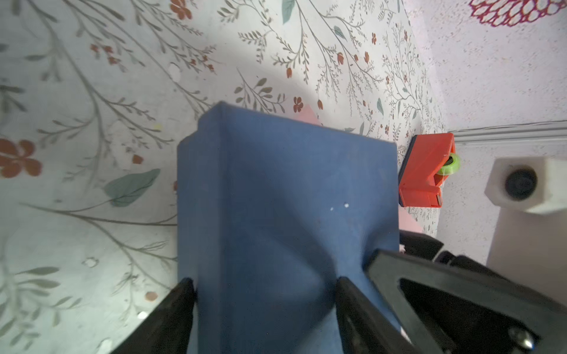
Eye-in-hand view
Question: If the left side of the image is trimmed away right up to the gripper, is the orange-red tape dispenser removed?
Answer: no

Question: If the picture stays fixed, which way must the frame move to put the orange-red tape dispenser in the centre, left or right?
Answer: right

